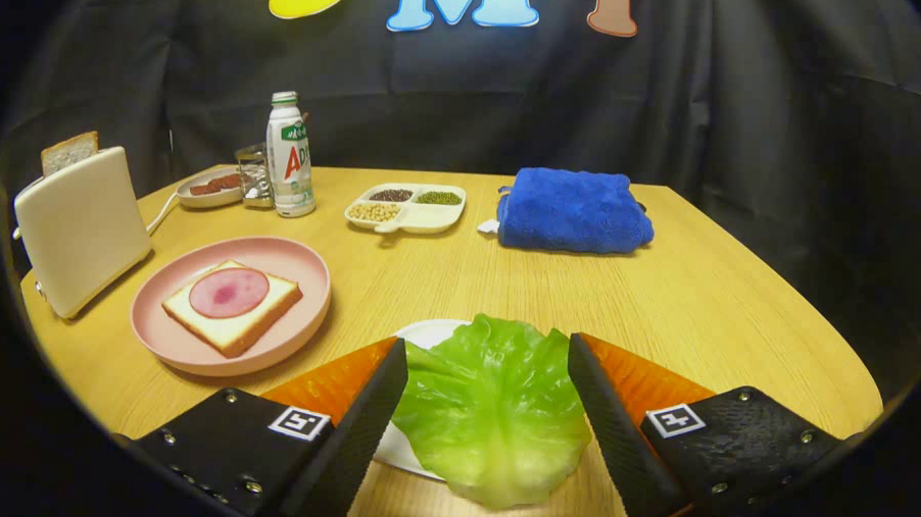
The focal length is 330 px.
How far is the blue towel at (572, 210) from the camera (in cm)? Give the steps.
Real span ≈ 18.5 cm
Opposite edges: (498, 205), (644, 215)
Span in pixels = sqrt((644 - 498)^2 + (215 - 205)^2) = 146 px
Distance from the camera = focal length * real span / span in pixels = 330 * 18.5 / 146 = 41.8 cm
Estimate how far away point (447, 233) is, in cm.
44.5
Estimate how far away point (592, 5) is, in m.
0.664
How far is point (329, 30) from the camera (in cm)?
67.3
